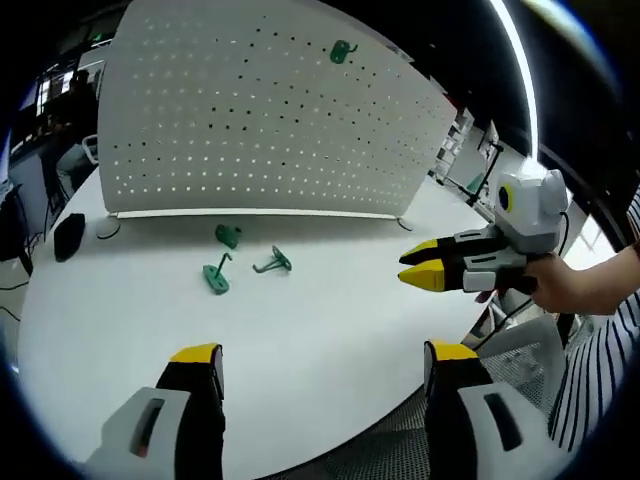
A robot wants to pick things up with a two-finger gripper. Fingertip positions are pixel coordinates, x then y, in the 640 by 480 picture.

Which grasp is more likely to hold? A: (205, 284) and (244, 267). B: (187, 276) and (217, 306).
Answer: A

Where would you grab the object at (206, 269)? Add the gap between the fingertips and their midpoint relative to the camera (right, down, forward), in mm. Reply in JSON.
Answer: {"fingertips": [[196, 262], [236, 280]], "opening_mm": 60, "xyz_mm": [-130, 31, 237]}

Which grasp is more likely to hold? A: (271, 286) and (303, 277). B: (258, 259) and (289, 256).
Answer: B

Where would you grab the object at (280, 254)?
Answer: [[254, 264], [300, 262]]

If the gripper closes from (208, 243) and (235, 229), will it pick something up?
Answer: Yes

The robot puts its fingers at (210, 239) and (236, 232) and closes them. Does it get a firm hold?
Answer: Yes

